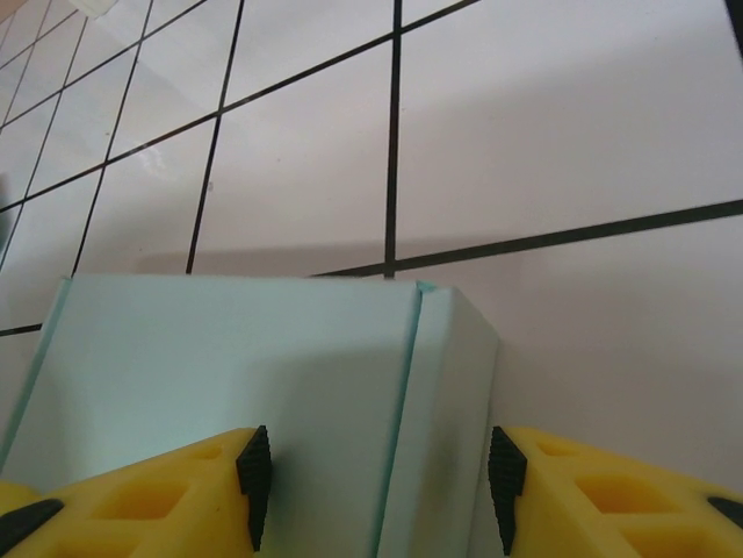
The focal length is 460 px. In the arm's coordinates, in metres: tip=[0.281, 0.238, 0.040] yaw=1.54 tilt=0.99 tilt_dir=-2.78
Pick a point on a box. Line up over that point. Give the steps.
Box: pixel (232, 360)
Spot straight below the gripper: (381, 453)
Gap right in the picture ≈ -0.038 m
Gap up in the picture ≈ 0.023 m
Picture right, in the arm's axes = (cos(yaw), sin(yaw)) = (cos(1.54), sin(1.54)) = (0.031, 1.000)
Picture up, in the arm's axes = (-sin(yaw), cos(yaw)) = (-1.000, 0.031)
Move = gap right · picture right + gap up · picture up = -0.038 · (0.031, 1.000) + 0.023 · (-1.000, 0.031) = (-0.024, -0.037) m
New position = tip + move = (0.281, 0.238) + (-0.024, -0.037) = (0.257, 0.201) m
Distance to move = √((-0.024)² + (-0.037)²) = 0.044 m
Lined up before the move (within 0.02 m)? 0.044 ≥ 0.02, so no
